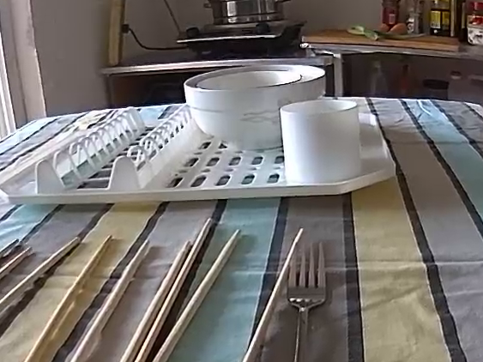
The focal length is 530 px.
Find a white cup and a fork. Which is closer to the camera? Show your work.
White cup: pixel (320, 130), depth ≈ 41.7 cm
Fork: pixel (305, 293), depth ≈ 30.7 cm
Comparison: 30.7 < 41.7
Closer: fork
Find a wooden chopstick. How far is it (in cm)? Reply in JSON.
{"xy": [5, 304], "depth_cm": 31.2}
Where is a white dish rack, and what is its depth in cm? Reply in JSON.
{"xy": [119, 161], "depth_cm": 45.1}
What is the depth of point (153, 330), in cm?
27.9
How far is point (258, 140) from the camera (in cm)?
53.6
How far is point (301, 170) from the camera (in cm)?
43.8
